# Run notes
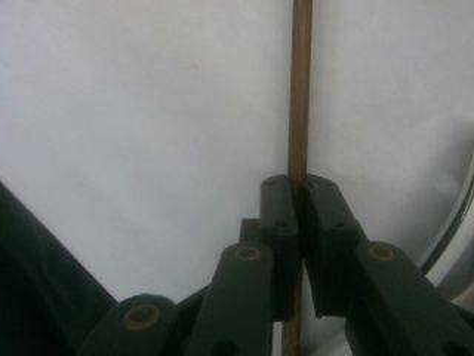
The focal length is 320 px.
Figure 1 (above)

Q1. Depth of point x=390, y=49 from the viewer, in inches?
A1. 3.8

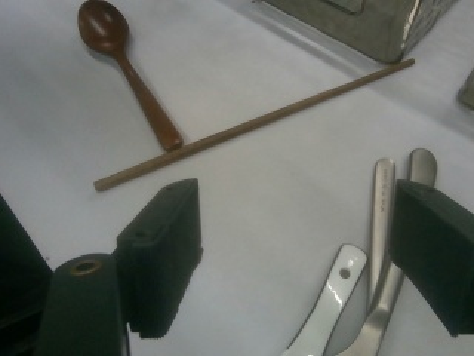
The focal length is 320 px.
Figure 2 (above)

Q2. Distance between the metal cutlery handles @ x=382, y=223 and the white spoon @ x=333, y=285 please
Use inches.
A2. 1.9

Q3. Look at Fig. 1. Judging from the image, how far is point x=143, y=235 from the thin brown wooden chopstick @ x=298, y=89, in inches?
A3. 3.1

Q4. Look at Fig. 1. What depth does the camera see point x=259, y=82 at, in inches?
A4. 4.3

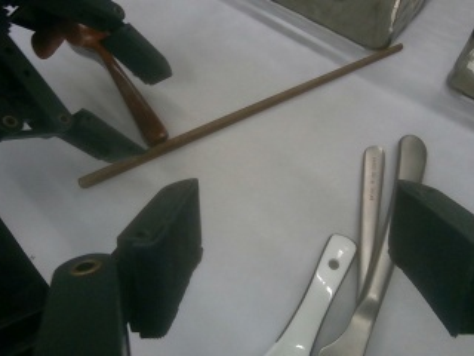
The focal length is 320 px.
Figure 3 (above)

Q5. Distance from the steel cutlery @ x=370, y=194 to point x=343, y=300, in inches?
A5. 2.5

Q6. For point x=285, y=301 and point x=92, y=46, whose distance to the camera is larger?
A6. point x=92, y=46

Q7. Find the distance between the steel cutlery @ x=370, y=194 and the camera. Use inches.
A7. 7.5

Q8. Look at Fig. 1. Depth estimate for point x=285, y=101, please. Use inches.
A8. 4.2

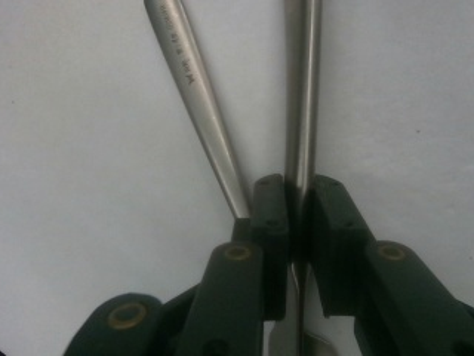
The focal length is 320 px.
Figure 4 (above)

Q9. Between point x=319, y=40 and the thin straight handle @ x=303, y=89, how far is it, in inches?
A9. 0.8

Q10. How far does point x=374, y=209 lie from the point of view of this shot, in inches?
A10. 4.2

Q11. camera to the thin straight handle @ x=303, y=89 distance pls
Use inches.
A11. 3.8

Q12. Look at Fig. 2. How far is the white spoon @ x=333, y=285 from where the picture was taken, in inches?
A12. 7.0

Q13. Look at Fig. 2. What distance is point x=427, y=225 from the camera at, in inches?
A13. 3.0

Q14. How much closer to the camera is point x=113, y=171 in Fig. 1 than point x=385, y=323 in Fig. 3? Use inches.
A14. 1.4

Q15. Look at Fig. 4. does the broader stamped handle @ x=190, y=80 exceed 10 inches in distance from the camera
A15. no

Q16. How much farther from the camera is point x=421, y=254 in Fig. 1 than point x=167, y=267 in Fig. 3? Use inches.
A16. 1.2

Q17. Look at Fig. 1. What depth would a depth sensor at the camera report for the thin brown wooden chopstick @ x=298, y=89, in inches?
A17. 4.0

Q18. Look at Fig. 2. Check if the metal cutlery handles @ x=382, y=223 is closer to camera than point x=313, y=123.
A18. yes

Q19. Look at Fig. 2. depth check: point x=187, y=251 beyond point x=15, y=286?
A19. no

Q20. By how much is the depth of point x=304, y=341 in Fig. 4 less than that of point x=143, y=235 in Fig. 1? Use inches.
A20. 1.3

